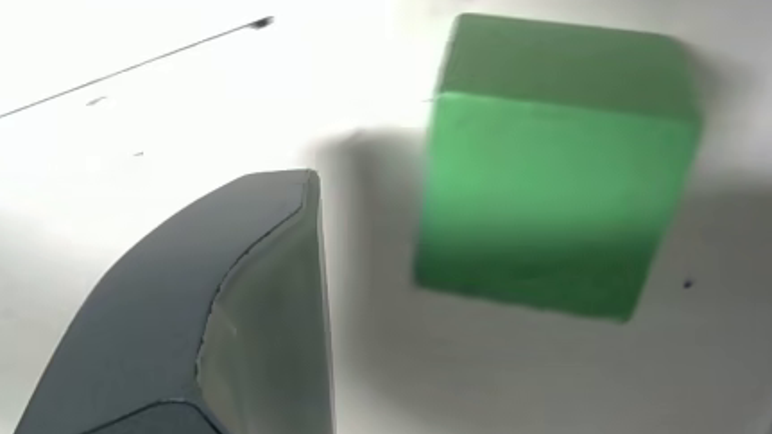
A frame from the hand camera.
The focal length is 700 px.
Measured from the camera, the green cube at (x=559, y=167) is 10.8 cm away.
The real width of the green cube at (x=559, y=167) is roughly 3.9 cm.
